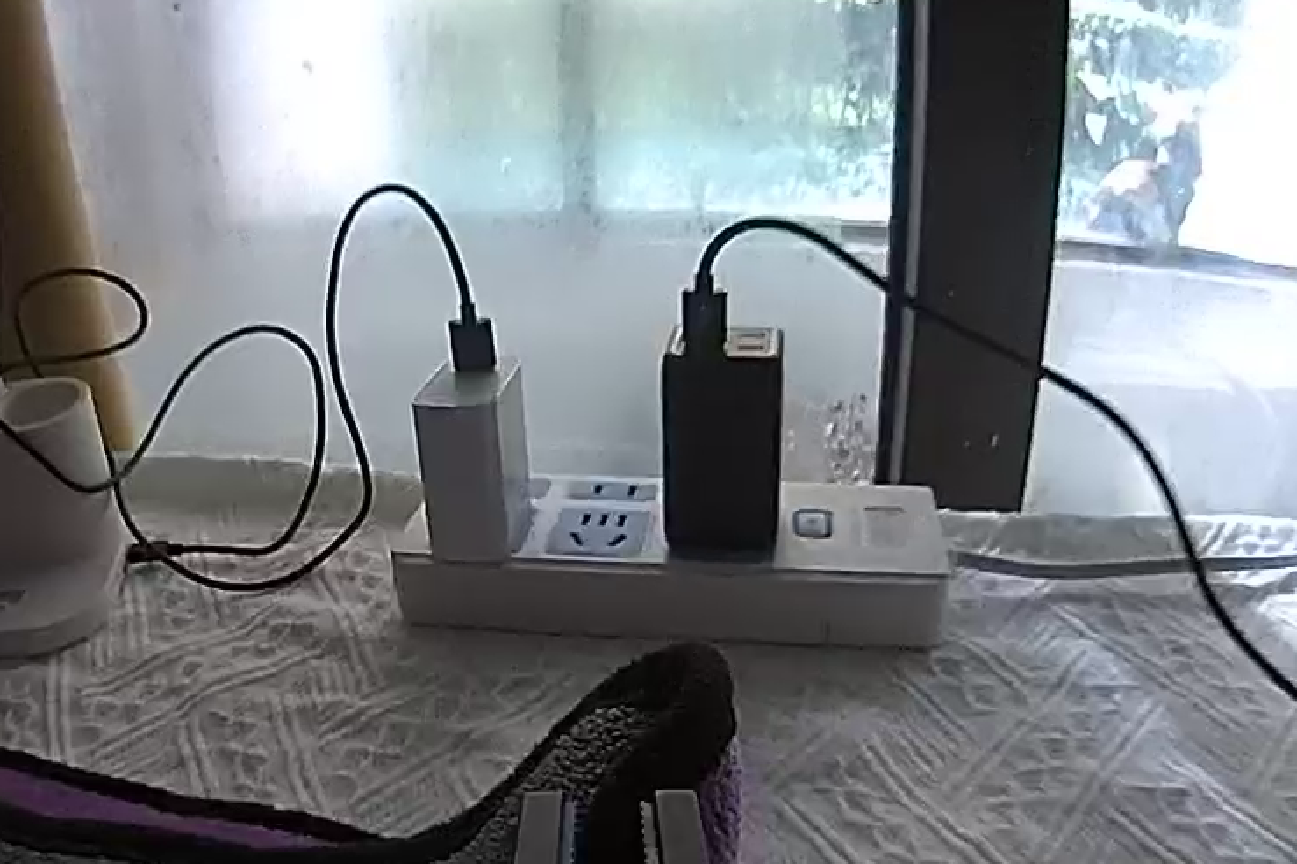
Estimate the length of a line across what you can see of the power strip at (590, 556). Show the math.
Physical size ≈ 19.0 cm
Endpoints: (390, 549), (948, 569)
Apparent size = √((948 - 390)² + (569 - 549)²) = 558 px
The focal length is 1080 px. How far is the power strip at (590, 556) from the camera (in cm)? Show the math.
Depth = focal length · physical size / apparent size = 1080 · 19.0 / 558 = 36.8 cm
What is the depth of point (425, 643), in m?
0.363
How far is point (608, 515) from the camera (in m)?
0.387
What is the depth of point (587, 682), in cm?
34.0
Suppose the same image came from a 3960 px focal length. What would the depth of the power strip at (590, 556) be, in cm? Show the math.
Depth = focal length · physical size / apparent size = 3960 · 19.0 / 558 = 134.8 cm
